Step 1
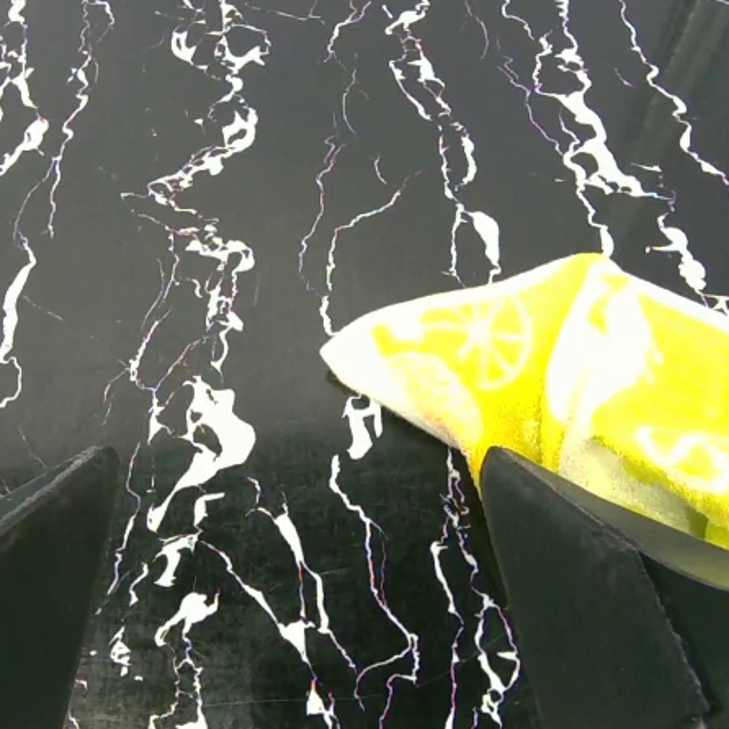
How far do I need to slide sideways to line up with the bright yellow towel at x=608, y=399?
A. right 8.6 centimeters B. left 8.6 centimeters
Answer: A.
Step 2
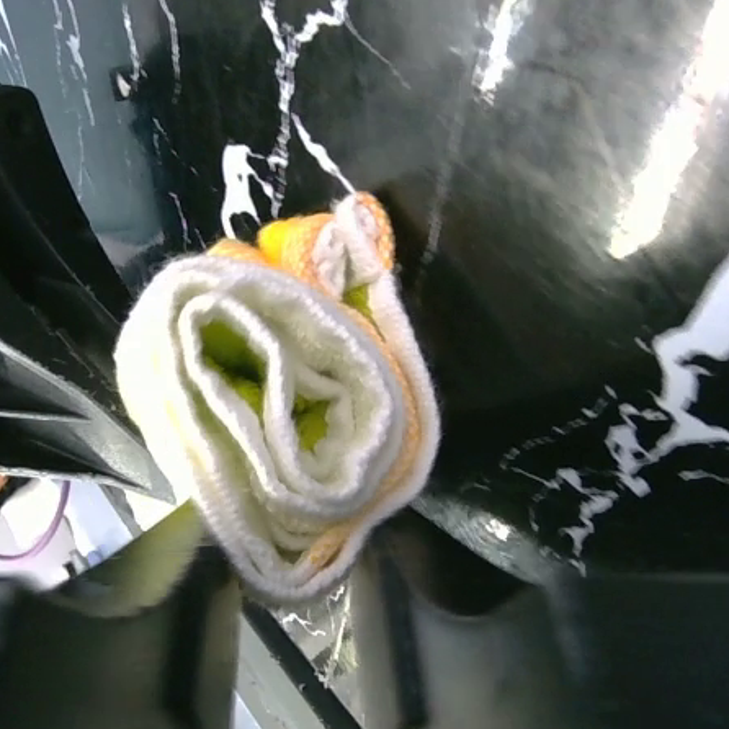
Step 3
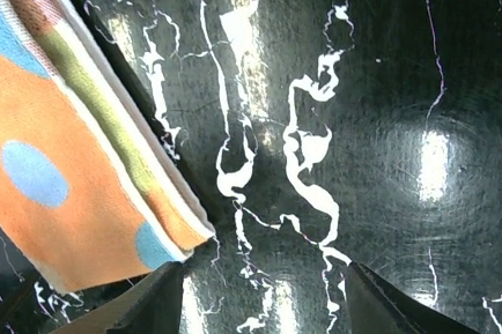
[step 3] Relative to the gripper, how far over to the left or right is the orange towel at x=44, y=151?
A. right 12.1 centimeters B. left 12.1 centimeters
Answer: B.
